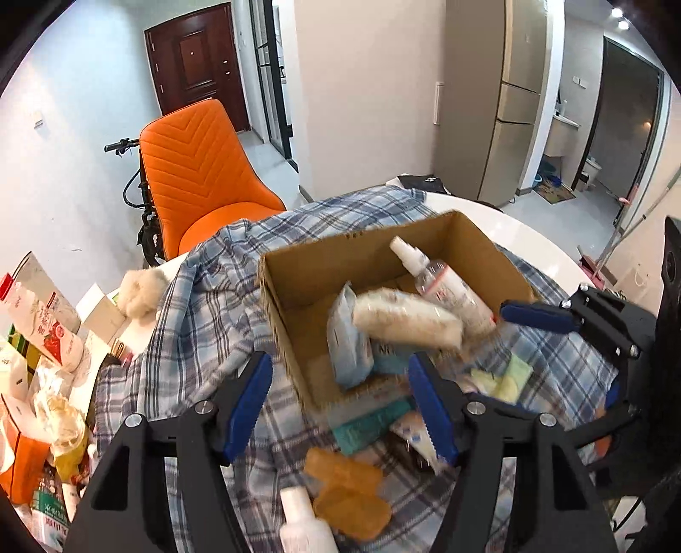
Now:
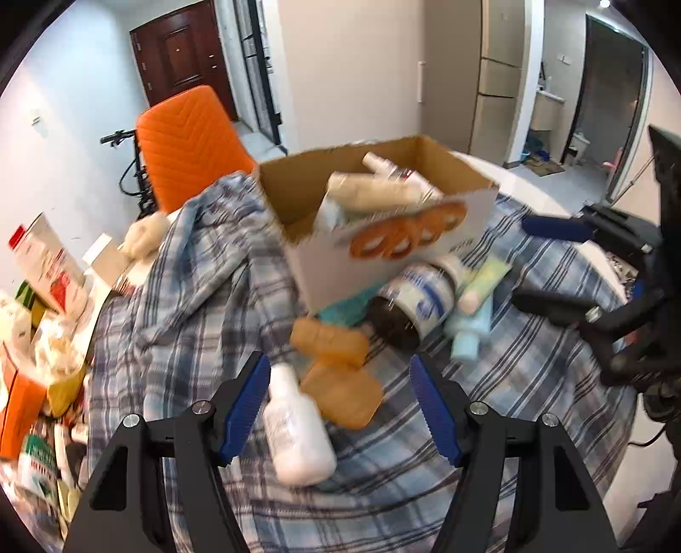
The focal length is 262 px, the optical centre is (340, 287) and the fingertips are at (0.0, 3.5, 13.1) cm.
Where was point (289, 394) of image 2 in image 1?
[304, 519]
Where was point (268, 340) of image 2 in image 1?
[280, 457]
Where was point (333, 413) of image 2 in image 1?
[344, 526]
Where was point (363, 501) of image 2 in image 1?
out of view
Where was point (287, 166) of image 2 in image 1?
[298, 254]
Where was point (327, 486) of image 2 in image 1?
out of view
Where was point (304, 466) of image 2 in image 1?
out of view
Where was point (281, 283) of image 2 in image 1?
[291, 393]
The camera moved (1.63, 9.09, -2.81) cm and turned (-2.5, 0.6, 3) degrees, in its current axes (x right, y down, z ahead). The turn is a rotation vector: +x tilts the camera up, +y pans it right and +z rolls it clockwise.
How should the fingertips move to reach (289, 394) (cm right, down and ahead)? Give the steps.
Same point in image 1: (304, 519)
Lens distortion: too large to triangulate
Depth by eye ≈ 16.7 cm
Right of the camera ≈ -3.5 cm
Down from the camera ≈ 7.4 cm
Offset = (right, down, depth) − fingertips = (-3.5, 7.4, 16.7) − (0.0, 3.5, 13.1) = (-3.5, 3.9, 3.6) cm
Between the fingers? no
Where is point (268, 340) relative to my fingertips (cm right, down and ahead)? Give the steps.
Same point in image 1: (280, 457)
Lens distortion: too large to triangulate
Depth by eye ≈ 21.3 cm
Right of the camera ≈ -6.1 cm
Down from the camera ≈ 4.5 cm
Offset = (right, down, depth) − fingertips = (-6.1, 4.5, 21.3) − (0.0, 3.5, 13.1) = (-6.1, 1.0, 8.2) cm
Between the fingers? no
